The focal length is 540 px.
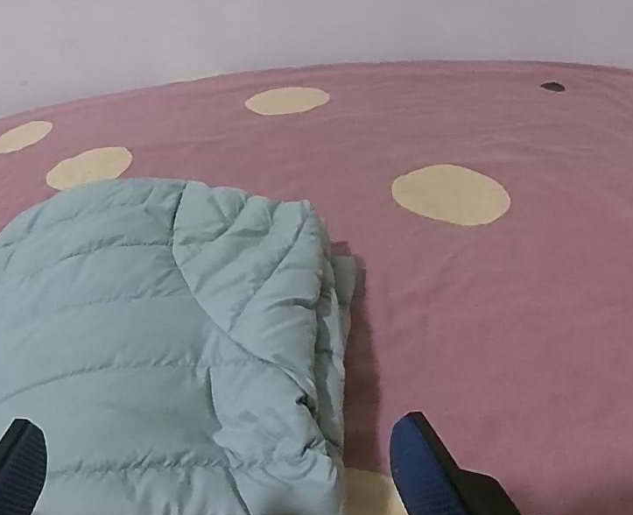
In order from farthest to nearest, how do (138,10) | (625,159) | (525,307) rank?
(138,10) > (625,159) > (525,307)

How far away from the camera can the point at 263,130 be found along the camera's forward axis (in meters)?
0.588

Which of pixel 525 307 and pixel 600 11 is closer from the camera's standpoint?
pixel 525 307

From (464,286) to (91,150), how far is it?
46.6 centimetres

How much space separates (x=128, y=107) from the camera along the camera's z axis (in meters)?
0.694

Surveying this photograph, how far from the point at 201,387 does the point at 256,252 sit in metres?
0.113

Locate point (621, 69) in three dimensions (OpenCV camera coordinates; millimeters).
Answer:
(455, -270, 660)

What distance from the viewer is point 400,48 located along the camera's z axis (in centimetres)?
68.0

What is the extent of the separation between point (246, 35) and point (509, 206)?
1.420ft

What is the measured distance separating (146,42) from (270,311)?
56.2 centimetres

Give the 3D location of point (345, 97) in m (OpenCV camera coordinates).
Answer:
(0.040, -0.196, 0.646)

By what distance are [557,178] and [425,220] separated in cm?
15.9

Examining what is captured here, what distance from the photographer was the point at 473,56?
0.676 m

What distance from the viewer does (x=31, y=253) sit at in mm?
335

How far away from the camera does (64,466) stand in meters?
0.195

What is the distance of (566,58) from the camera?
660 mm

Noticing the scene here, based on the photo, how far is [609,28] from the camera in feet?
2.030

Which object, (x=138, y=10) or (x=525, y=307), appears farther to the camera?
(x=138, y=10)

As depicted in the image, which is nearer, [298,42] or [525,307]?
[525,307]

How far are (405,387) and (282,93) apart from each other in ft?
1.583

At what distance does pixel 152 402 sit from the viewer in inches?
9.04

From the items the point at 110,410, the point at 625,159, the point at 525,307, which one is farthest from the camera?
the point at 625,159

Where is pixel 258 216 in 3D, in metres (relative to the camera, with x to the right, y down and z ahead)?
(-0.039, -0.028, 0.369)
